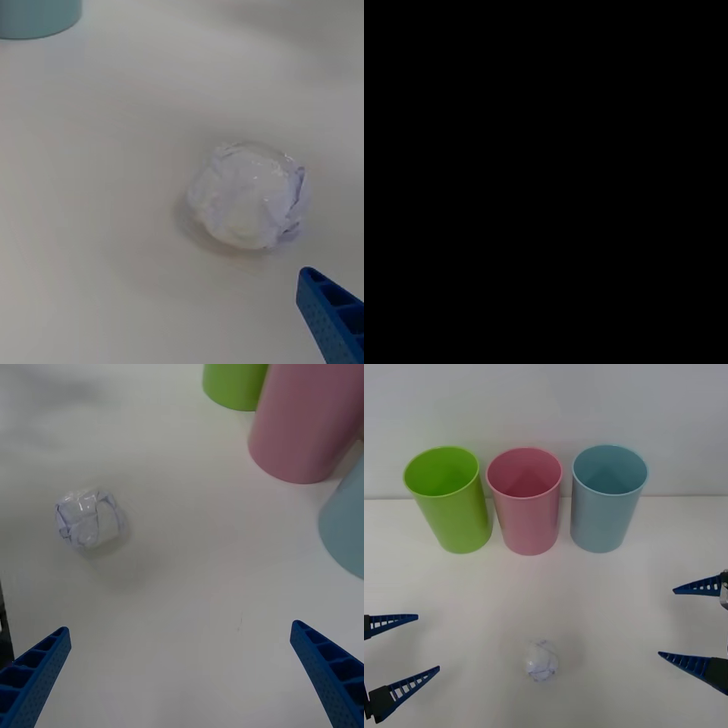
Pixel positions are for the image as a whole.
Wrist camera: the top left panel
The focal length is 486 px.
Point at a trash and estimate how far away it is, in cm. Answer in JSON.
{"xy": [250, 195], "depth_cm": 30.7}
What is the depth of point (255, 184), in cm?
30.9
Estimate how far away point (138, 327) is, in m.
0.28
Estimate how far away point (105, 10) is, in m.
0.56
